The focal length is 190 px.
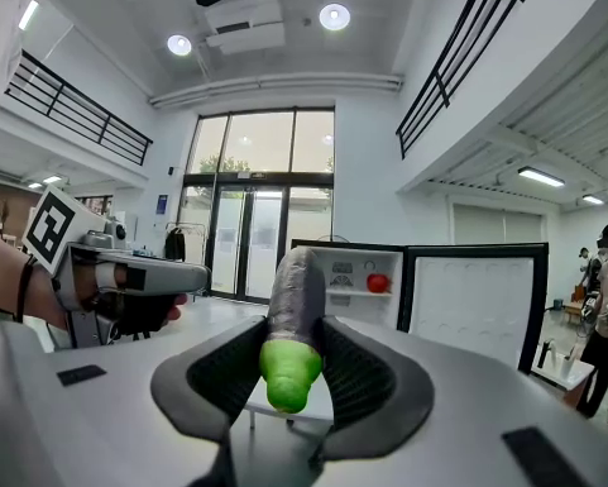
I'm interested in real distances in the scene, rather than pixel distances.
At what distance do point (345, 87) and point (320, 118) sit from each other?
0.895m

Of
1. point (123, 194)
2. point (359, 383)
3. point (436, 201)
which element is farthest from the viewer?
point (123, 194)

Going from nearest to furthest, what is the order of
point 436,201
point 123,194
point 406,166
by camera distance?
point 406,166 < point 436,201 < point 123,194

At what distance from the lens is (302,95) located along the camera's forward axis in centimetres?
345.8

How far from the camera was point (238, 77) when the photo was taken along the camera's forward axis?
320.5 centimetres

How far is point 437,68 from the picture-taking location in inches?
65.04

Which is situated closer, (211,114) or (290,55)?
(290,55)

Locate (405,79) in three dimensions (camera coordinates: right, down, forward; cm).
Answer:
(213.6, -327.7, 282.0)

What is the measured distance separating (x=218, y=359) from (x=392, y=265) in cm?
72.9

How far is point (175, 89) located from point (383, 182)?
555.7cm

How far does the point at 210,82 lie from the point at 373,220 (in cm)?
471.1

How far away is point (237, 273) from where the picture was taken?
3.804m

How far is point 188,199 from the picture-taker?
3876 mm

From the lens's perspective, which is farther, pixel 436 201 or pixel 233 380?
pixel 436 201

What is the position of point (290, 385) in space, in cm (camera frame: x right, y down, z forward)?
(-0.5, 6.1, 7.3)

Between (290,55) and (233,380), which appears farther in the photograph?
(290,55)

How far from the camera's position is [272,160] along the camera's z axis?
376.9cm

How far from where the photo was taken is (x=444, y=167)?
2193 millimetres

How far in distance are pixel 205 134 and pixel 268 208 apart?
260.8 cm

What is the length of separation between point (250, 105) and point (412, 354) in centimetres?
513.6

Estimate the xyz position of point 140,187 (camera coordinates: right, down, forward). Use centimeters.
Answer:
(-395.8, -126.0, 359.9)

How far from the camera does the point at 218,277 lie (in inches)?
150.53

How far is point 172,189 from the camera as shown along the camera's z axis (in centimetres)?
359.3
